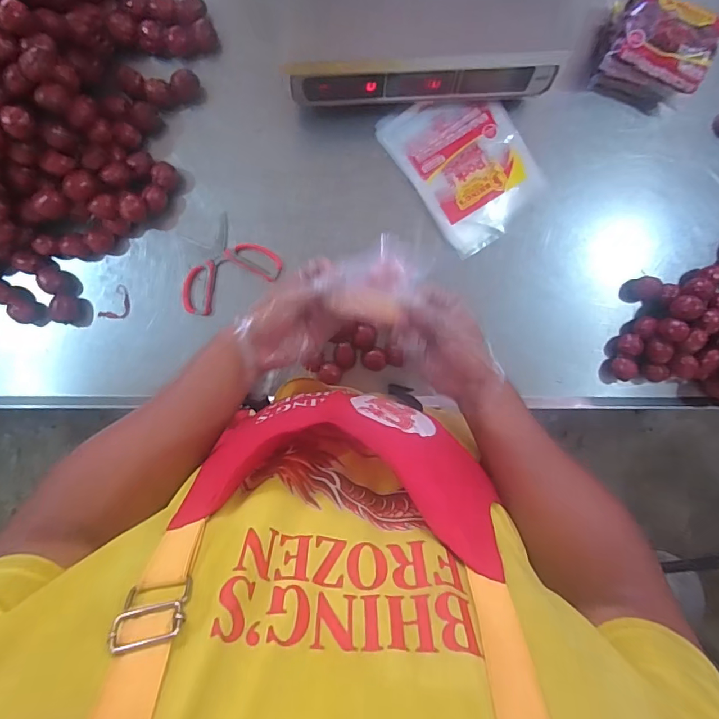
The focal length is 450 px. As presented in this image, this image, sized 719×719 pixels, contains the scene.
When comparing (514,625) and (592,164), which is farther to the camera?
(592,164)

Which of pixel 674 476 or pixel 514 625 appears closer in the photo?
pixel 514 625

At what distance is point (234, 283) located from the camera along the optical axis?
25.03 inches

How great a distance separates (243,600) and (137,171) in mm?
580

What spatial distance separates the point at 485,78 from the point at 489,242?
0.697ft

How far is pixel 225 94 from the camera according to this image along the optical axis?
2.055 ft

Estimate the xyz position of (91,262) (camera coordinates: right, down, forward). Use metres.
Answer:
(-0.379, -0.138, 0.634)

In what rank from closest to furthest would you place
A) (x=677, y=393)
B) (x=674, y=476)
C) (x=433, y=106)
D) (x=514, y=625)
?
(x=514, y=625)
(x=433, y=106)
(x=677, y=393)
(x=674, y=476)

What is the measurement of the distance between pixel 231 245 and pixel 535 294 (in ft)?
1.47

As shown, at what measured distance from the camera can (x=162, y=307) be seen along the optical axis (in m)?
0.64

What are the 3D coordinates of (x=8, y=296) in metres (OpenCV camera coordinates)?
(-0.486, -0.088, 0.623)

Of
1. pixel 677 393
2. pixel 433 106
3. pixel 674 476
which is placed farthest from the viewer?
pixel 674 476

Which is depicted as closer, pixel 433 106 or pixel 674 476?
pixel 433 106

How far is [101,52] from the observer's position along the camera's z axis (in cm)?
59.0

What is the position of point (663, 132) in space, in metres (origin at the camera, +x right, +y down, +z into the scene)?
(0.443, -0.332, 0.646)

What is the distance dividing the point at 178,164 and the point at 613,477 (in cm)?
141.6

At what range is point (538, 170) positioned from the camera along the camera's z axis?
2.075 feet

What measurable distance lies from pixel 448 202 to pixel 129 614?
0.58 meters

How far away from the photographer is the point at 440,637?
228 millimetres

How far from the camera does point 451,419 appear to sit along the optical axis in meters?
0.57

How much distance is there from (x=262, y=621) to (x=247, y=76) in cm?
66.9

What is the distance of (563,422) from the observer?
1415mm

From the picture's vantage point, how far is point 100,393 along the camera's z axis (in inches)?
26.30
